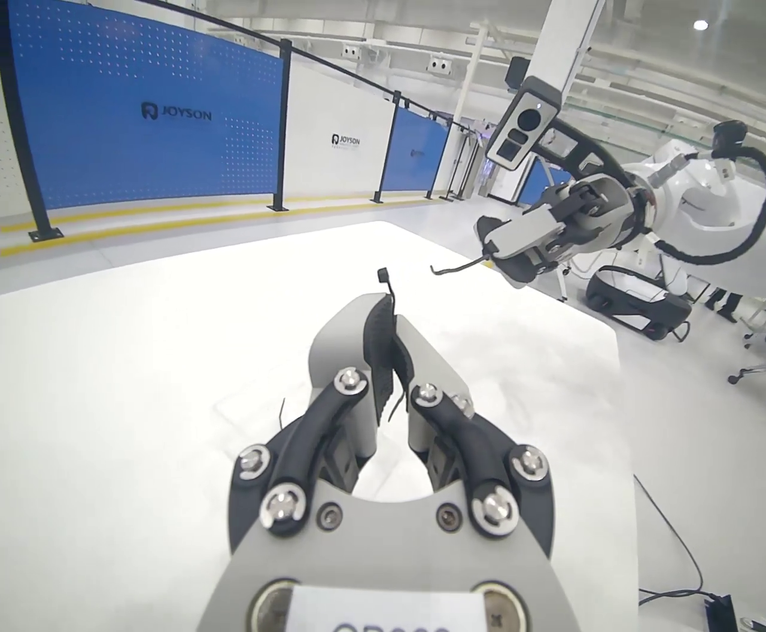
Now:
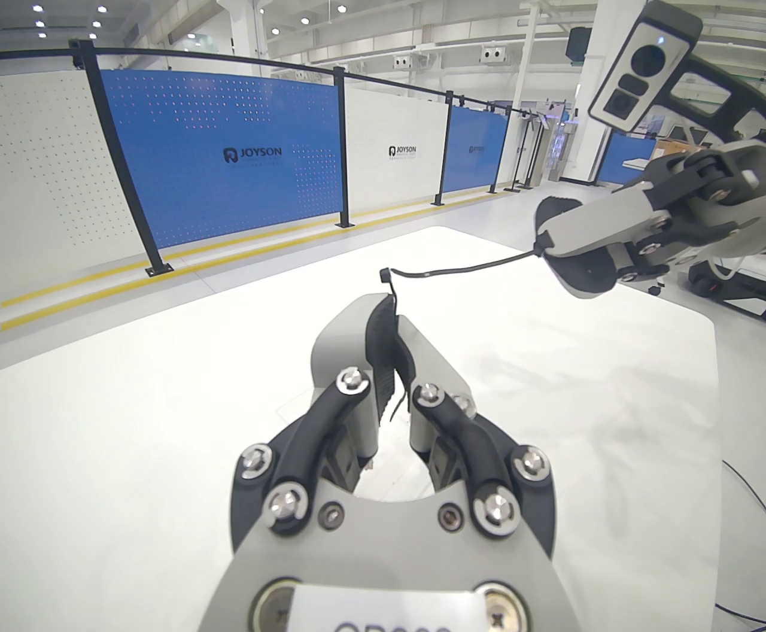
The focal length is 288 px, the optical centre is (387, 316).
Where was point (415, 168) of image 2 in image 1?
[357, 161]
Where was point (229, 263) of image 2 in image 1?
[136, 235]
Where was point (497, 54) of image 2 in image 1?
[443, 66]
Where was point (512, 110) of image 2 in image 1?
[453, 123]
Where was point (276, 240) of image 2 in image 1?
[197, 216]
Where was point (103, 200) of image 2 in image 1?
out of view
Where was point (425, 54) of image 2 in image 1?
[374, 50]
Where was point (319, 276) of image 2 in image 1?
[257, 258]
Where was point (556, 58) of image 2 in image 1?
[496, 82]
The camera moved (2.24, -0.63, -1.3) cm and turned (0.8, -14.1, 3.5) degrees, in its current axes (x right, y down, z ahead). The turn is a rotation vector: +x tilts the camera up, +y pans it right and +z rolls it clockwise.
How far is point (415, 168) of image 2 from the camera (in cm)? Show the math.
Match in image 1: (357, 161)
Lens distortion: small
With the camera's turn undone = (357, 161) rotated by (-0.8, 14.1, -3.5) degrees = (419, 166)
Parallax in x = 419 − 415 = 4 px, too small to triangulate
Depth by eye ≈ 277.9 cm
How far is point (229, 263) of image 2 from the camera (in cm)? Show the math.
Match in image 1: (136, 235)
Lens distortion: too large to triangulate
Depth by eye ≈ 178.4 cm
